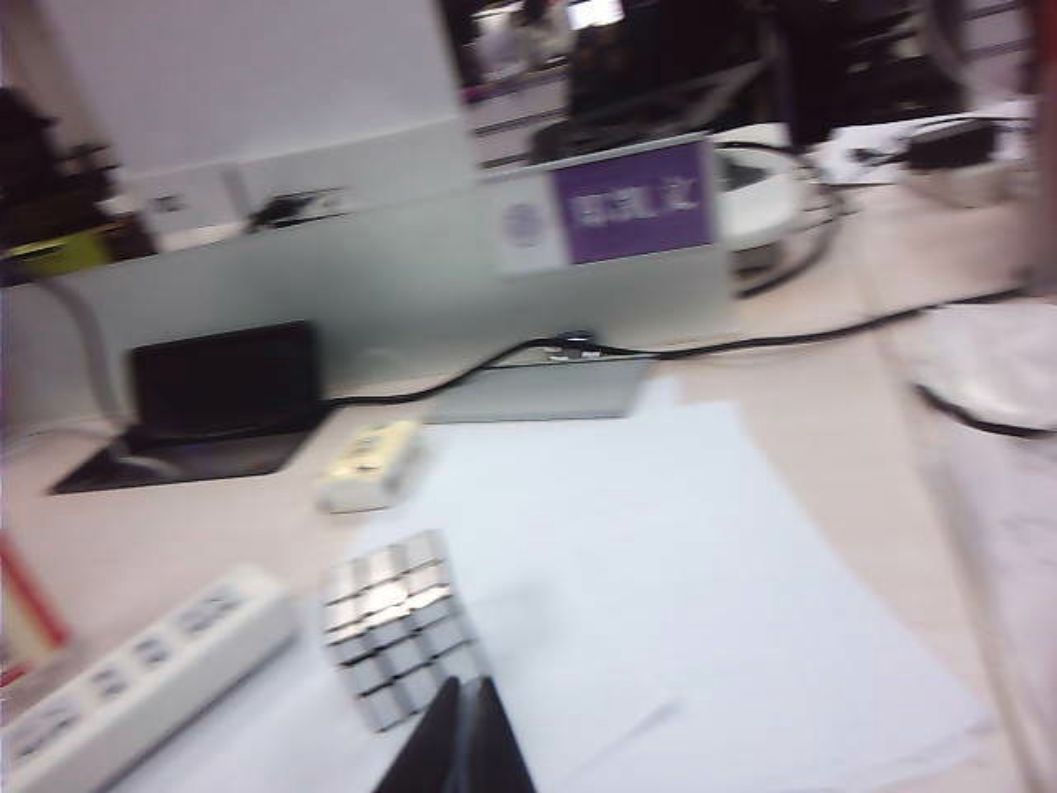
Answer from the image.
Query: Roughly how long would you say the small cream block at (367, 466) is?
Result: 8.6 centimeters
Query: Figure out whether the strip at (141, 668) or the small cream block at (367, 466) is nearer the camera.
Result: The strip
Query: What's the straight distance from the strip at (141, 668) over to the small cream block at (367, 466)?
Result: 19.0 centimeters
